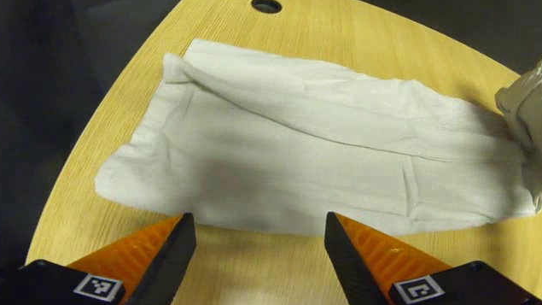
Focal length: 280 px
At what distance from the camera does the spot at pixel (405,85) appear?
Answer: Estimated at 33.2 cm.
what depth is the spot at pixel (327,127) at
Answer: It's 27.0 cm away.
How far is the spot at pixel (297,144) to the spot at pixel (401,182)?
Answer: 12.1 cm or so.
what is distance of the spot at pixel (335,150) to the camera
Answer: The camera is 26.5 cm from the spot at pixel (335,150).
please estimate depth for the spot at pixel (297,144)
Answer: Its depth is about 25.8 cm.
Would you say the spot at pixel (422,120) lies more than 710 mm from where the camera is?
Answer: nope
